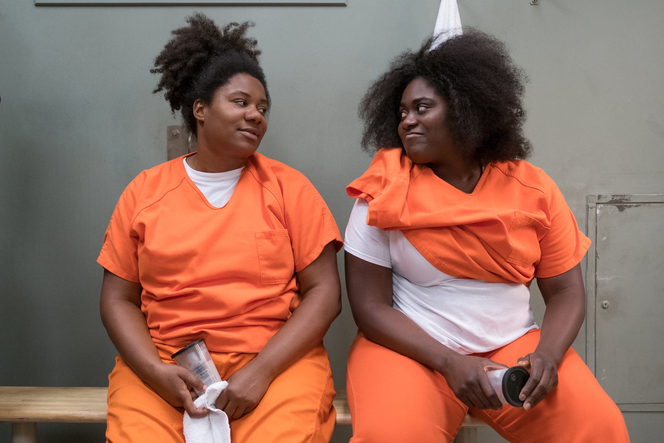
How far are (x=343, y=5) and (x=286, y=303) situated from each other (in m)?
1.29

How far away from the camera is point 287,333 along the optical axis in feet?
4.92

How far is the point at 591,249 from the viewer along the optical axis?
2.14 metres

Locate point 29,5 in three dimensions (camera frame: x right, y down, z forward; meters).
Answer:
(-1.27, -0.90, 2.09)

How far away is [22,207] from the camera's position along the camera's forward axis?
2150mm

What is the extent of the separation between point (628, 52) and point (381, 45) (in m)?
1.05

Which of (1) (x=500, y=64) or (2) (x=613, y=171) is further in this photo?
(2) (x=613, y=171)

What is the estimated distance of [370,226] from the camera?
156 centimetres

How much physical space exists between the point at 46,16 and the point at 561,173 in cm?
229

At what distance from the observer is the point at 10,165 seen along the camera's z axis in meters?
2.15

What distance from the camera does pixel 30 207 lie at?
215 cm

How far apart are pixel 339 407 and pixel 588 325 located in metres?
1.21

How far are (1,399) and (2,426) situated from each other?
61 centimetres

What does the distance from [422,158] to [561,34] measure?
105cm

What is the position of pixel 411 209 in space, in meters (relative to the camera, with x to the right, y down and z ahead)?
(0.24, -0.04, 1.51)

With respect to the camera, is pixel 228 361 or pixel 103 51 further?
pixel 103 51

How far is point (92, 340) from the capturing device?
219 centimetres

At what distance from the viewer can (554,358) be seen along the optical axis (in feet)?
4.53

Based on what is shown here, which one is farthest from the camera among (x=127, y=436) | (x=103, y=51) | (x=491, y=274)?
(x=103, y=51)

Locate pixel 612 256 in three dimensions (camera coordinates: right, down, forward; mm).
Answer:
(1211, 152, 2148)

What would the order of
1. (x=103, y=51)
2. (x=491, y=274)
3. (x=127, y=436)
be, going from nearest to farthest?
(x=127, y=436) → (x=491, y=274) → (x=103, y=51)

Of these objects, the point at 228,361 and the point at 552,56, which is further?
the point at 552,56

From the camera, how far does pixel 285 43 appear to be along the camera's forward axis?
211 centimetres
